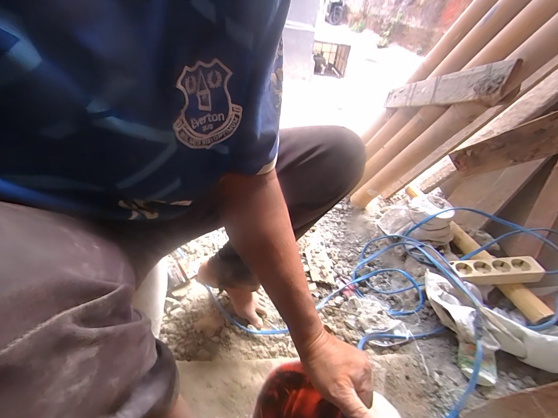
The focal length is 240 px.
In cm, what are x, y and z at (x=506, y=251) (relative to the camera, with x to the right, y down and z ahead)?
(66.7, 12.4, 71.7)

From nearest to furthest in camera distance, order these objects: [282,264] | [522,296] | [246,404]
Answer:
[282,264] → [246,404] → [522,296]

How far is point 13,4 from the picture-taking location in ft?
0.365

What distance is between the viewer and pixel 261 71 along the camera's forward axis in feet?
0.739

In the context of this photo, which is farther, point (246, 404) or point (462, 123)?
point (462, 123)

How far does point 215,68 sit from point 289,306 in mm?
292

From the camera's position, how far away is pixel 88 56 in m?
0.138

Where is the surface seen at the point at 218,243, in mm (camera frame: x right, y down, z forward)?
(-216, 123, 876)

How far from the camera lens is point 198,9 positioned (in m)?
0.178

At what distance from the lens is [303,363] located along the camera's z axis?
1.092 feet

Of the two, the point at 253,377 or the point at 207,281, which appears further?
the point at 207,281

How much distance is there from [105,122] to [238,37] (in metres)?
0.124

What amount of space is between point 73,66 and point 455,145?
3.525 feet

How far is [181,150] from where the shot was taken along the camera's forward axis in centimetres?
21.8

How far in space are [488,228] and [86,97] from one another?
970 mm

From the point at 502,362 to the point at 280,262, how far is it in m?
0.581

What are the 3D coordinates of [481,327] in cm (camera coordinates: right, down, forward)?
(42.4, 24.9, 51.2)

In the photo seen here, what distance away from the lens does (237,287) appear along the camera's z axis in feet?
2.045

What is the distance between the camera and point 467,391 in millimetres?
486

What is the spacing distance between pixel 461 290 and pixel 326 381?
1.567 ft

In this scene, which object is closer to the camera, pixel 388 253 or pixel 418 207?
pixel 418 207

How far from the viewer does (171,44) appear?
0.172 meters

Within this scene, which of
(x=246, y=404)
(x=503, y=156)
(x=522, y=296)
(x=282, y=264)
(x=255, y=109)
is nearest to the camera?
(x=255, y=109)
